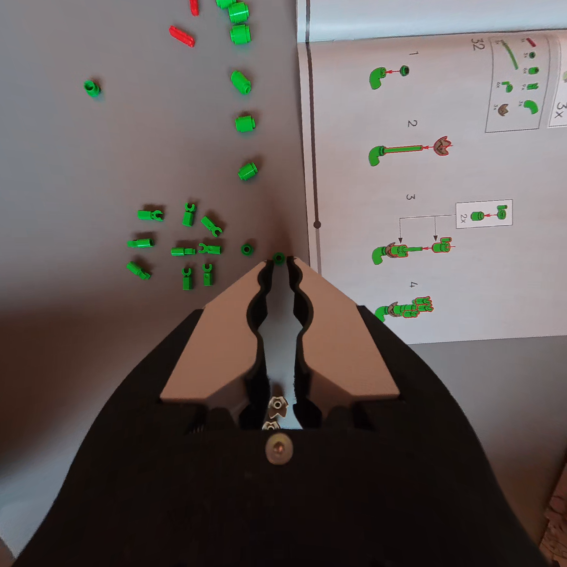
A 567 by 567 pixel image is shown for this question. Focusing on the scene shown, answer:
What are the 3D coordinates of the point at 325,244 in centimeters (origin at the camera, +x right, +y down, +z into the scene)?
(2.7, -2.5, 15.5)

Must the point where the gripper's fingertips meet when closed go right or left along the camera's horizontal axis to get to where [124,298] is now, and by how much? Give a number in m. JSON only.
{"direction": "left", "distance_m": 0.103}

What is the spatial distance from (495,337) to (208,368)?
0.608 feet

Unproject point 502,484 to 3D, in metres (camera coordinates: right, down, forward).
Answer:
(0.150, 0.138, 0.163)

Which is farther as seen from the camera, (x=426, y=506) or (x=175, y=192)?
(x=175, y=192)

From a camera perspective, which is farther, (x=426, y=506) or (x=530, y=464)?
(x=530, y=464)

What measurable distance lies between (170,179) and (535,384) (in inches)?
10.91

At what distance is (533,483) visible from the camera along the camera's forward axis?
163mm

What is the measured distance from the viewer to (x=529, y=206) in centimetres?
15.3

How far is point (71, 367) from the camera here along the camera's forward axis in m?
0.158

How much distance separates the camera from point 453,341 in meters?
0.159

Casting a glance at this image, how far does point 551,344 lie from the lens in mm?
158

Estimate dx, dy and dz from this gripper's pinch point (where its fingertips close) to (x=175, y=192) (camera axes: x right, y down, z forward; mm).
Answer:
(-68, -46, 0)

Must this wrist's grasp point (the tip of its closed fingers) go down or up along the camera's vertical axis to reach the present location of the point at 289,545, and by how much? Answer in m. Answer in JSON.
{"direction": "down", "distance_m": 0.056}

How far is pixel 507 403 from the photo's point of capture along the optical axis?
16.1cm

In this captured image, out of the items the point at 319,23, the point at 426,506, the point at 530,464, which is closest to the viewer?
the point at 426,506

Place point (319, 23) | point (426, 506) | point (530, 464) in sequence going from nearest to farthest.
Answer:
1. point (426, 506)
2. point (319, 23)
3. point (530, 464)

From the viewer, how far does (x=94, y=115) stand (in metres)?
0.150

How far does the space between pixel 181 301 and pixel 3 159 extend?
0.469 feet

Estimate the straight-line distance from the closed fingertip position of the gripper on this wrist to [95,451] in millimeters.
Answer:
119

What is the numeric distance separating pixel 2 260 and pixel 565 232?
14.39 inches

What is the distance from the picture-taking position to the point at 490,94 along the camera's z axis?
14.4cm

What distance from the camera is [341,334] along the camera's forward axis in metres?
0.083

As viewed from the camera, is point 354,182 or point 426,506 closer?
point 426,506

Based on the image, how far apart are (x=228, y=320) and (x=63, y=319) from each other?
0.141m

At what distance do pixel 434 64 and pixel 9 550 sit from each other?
0.421 m

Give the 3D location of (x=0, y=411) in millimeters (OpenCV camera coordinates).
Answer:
(-189, 86, 159)
